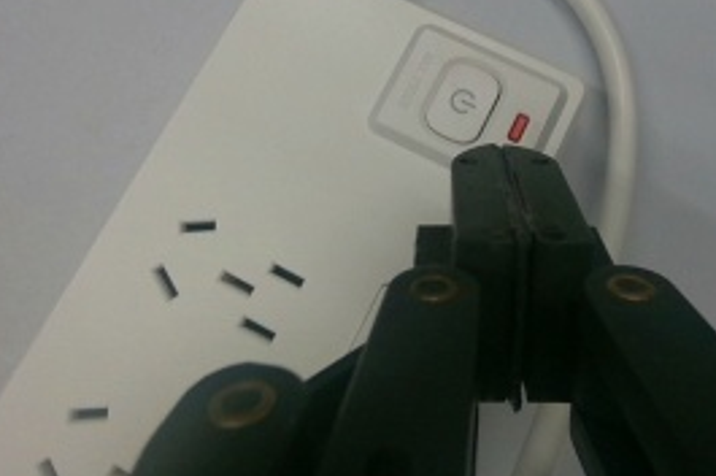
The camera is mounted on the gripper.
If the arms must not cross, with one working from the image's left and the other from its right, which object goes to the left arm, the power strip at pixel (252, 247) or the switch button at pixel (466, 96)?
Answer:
The power strip
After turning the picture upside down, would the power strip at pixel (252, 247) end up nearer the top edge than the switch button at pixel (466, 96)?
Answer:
Yes
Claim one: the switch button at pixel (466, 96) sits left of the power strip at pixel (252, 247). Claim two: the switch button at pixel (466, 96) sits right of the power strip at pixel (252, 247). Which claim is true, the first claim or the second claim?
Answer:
The second claim
